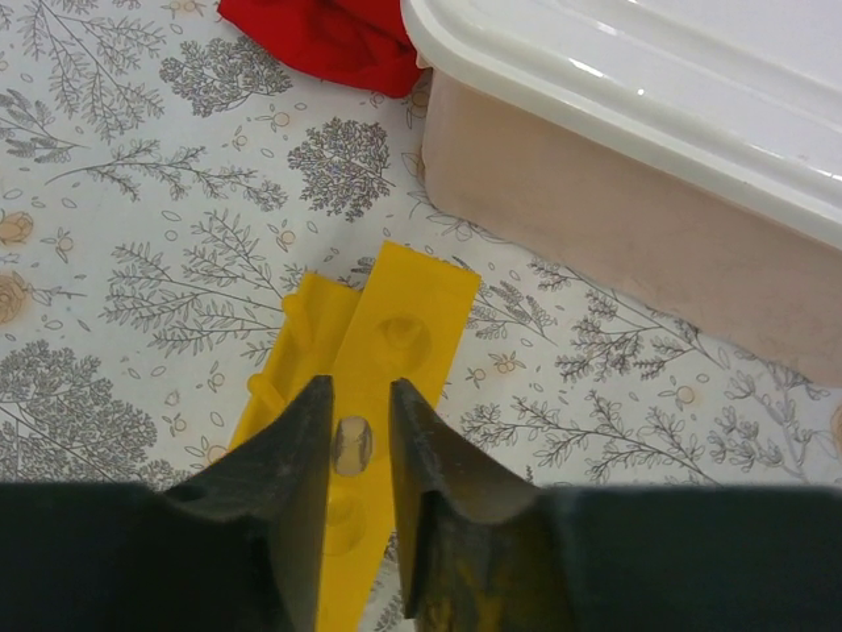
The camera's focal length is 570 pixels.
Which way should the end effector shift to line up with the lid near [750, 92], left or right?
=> right
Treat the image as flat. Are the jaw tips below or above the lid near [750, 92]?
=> below
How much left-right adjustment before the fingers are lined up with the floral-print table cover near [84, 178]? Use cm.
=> 15.2cm to the left
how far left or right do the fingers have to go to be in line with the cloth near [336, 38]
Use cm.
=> 1.4cm to the left
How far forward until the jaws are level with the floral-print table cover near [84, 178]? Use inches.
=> 7.0in
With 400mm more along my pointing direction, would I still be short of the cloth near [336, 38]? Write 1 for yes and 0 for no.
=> 0
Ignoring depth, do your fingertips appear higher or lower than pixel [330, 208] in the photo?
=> lower
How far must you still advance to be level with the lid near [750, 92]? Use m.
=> 0.070m
